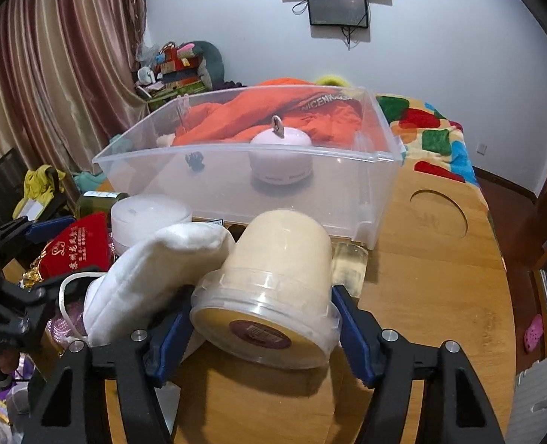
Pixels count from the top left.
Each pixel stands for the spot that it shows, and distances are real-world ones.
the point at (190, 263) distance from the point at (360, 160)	0.097 metres.
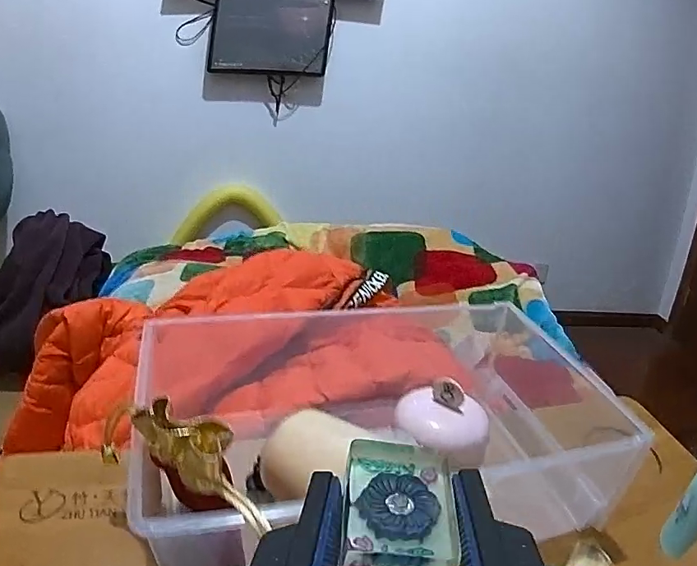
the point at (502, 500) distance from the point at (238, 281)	0.305 metres.
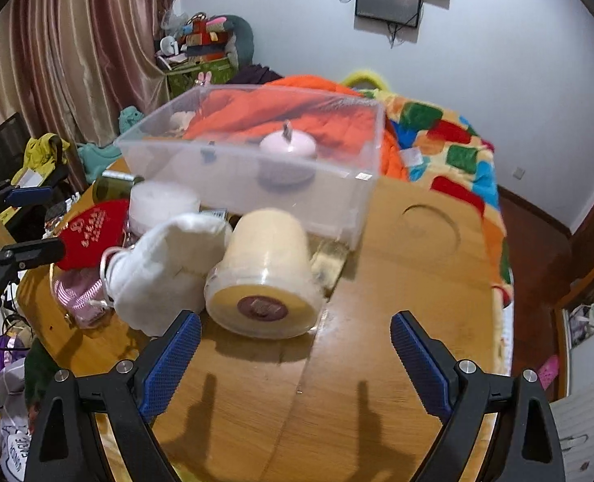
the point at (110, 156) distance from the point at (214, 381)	1.879 metres.
